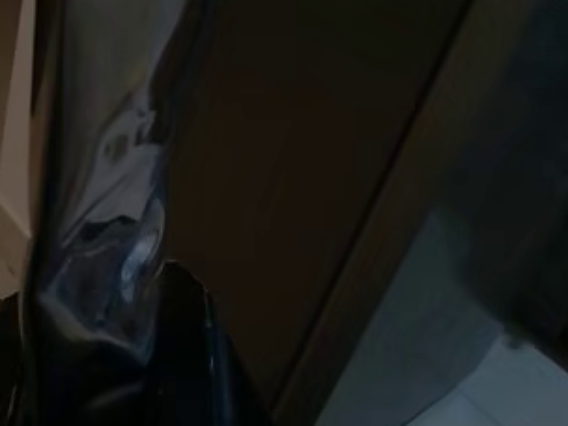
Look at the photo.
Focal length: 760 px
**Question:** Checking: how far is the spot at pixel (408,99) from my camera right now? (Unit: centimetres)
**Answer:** about 67.8 cm

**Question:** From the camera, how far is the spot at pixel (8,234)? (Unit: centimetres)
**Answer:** about 110.9 cm

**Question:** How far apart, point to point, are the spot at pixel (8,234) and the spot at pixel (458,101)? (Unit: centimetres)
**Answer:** about 73.1 cm

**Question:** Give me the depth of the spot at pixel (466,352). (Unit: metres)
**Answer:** about 1.095 m

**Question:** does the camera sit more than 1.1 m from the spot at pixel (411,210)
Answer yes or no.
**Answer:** no

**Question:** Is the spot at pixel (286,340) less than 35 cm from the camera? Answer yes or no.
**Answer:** no

